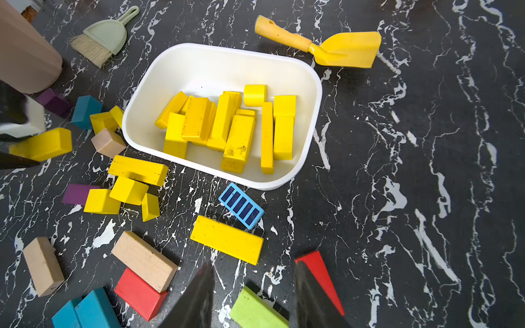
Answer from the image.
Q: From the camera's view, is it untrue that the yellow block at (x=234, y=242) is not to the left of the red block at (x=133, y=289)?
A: No.
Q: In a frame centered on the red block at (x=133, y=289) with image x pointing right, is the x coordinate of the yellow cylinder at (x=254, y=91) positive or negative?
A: Positive.
